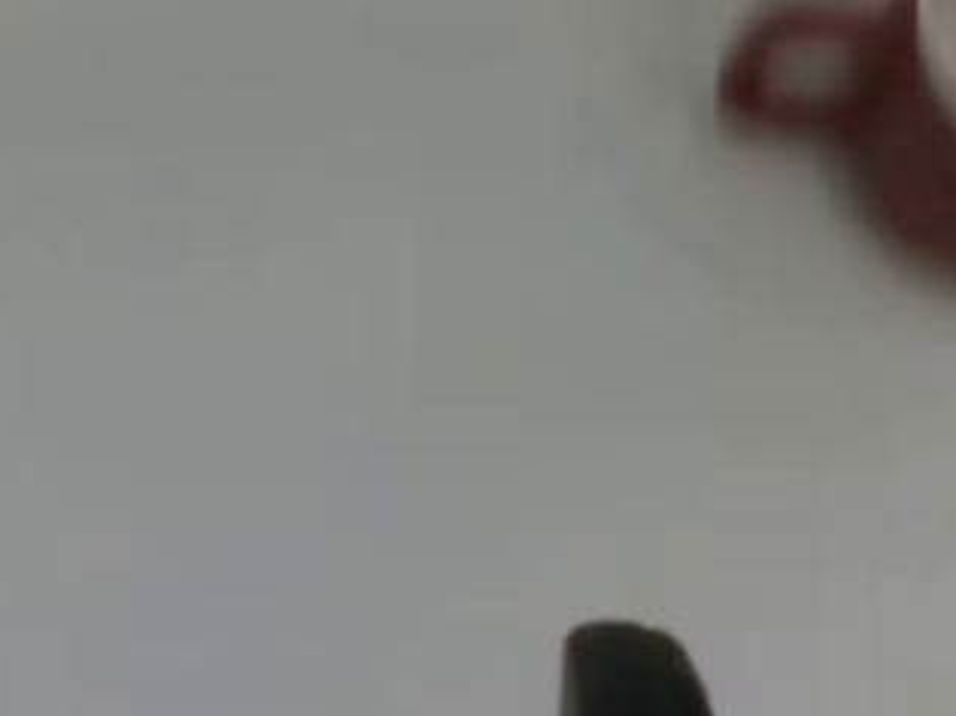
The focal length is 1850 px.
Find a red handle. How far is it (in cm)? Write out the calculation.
Pixel: (827, 40)
Edge pixels: (795, 128), (816, 2)
Size in the image = sqrt((816 - 795)^2 + (128 - 2)^2) = 128 px
True size: about 3.7 cm
Distance = focal length * true size / size in the image = 1850 * 3.7 / 128 = 53.5 cm
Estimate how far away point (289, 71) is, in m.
0.559
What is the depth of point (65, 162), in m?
0.560
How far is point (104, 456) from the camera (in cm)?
53.1
